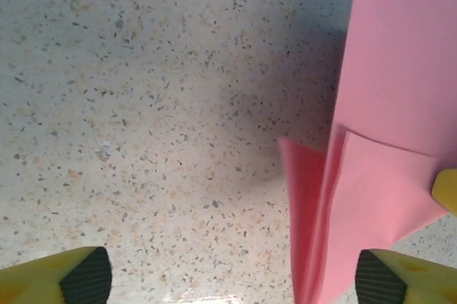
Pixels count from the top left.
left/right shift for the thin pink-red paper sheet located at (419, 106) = Right: 0.096 m
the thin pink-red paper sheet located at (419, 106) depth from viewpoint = 0.172 m
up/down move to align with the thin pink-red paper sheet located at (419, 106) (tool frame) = Up: 0.011 m
